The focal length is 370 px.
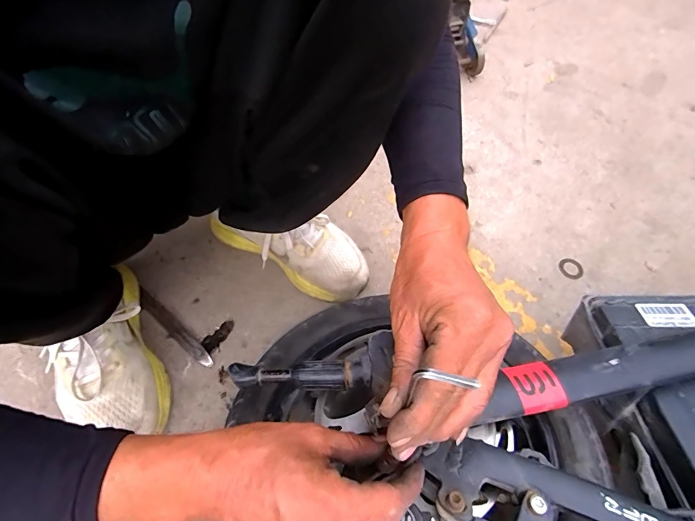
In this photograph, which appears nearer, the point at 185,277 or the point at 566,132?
the point at 185,277

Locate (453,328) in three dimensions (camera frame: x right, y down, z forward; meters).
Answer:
(0.060, 0.039, 0.212)

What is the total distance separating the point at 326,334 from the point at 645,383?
30.5 cm

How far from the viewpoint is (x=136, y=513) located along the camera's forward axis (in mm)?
219

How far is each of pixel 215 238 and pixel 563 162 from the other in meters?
0.664

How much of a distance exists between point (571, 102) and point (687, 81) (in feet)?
1.086

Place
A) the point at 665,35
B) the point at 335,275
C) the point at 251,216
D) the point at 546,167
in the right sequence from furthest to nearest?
the point at 665,35, the point at 546,167, the point at 335,275, the point at 251,216

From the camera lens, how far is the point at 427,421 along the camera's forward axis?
0.691ft

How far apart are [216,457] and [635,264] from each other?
68.7 cm

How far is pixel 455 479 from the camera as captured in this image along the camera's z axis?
26.4 cm

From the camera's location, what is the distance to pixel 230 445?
0.234 m

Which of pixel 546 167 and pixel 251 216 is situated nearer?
pixel 251 216

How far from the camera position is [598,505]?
0.244 meters

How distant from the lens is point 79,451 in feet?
0.708

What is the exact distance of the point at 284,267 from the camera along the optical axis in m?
0.557

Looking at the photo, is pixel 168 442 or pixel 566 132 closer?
pixel 168 442

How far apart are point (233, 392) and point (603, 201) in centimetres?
70.1

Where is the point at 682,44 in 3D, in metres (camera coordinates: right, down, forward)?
(0.860, -0.555, 0.957)

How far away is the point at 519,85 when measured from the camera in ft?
2.799

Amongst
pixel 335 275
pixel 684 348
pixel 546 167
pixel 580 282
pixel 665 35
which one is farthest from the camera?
pixel 665 35

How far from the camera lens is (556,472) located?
260 mm

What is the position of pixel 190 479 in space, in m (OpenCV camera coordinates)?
(-0.094, 0.131, 0.223)

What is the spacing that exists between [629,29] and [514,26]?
0.301 metres
